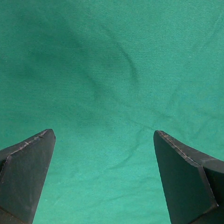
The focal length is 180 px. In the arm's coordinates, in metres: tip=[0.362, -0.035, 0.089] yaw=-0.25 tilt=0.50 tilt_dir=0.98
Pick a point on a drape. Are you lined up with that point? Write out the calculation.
Drape: at (104, 70)
Spot straight below the gripper: (94, 102)
Offset right in the image: about 0.011 m
Offset up in the image: about 0.037 m
Image right, in the arm's axes = (cos(yaw), sin(yaw)) = (cos(-0.25), sin(-0.25)) = (0.969, -0.247)
Image up, in the arm's axes = (-sin(yaw), cos(yaw)) = (0.247, 0.969)
Move = offset right * image right + offset up * image up = 0.011 * (0.969, -0.247) + 0.037 * (0.247, 0.969) = (0.020, 0.033) m
Goal = tip + move = (0.362, -0.035) + (0.020, 0.033) = (0.382, -0.002) m
Length of the move = sqrt(0.020^2 + 0.033^2) = 0.039 m
Lined up (within 0.02 m)? 0.039 >= 0.02, so no
